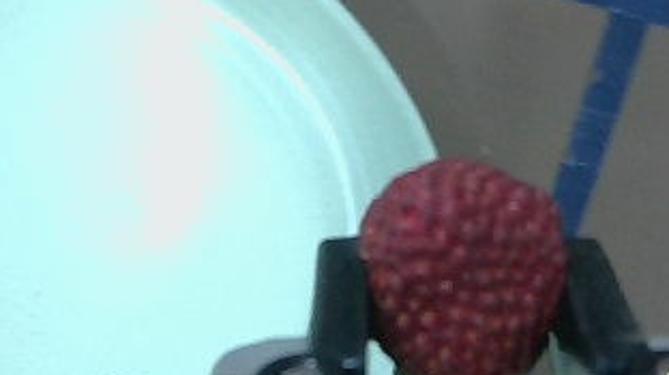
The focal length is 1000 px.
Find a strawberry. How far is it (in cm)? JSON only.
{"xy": [462, 241], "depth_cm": 13.9}
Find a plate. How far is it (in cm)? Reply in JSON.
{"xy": [37, 125], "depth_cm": 26.2}
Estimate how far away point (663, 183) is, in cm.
25.4
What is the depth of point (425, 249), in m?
0.138
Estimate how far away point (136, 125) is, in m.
0.259
